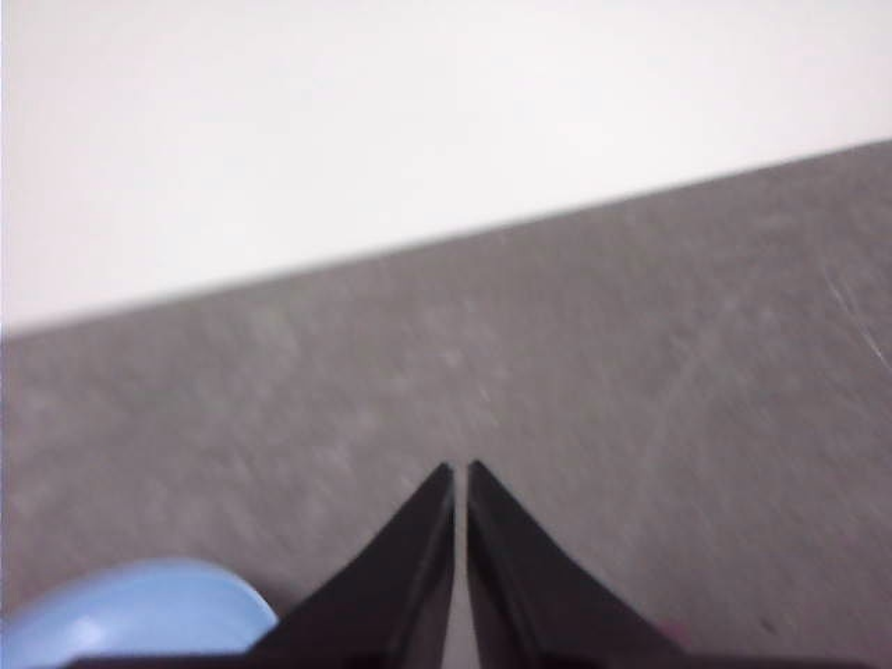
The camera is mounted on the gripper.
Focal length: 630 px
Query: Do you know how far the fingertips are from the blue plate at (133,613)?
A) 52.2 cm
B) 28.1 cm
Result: B) 28.1 cm
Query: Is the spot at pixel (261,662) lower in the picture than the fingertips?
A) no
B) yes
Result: B) yes
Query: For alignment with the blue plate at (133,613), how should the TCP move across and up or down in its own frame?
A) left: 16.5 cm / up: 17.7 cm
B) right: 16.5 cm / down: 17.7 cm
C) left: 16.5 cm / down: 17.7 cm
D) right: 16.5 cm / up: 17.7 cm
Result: C) left: 16.5 cm / down: 17.7 cm
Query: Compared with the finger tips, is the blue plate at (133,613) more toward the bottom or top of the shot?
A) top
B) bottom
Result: B) bottom
